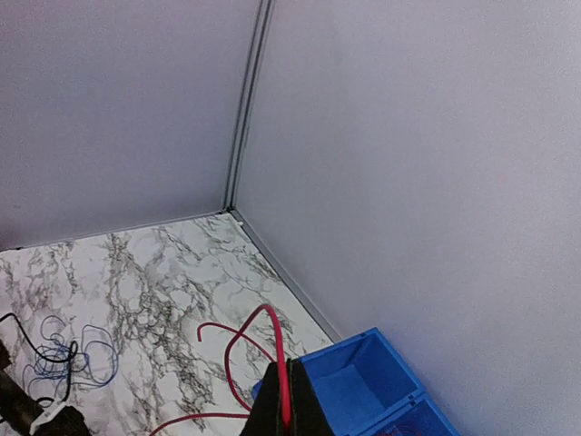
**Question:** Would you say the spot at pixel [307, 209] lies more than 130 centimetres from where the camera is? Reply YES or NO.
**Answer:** NO

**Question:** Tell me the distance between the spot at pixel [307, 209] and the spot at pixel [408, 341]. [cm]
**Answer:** approx 34.5 centimetres

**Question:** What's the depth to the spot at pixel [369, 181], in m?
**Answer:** 0.527 metres from the camera.

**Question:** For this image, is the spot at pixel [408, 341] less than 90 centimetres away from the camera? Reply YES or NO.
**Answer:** YES

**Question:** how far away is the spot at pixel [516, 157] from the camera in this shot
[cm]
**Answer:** That's 31.4 centimetres.

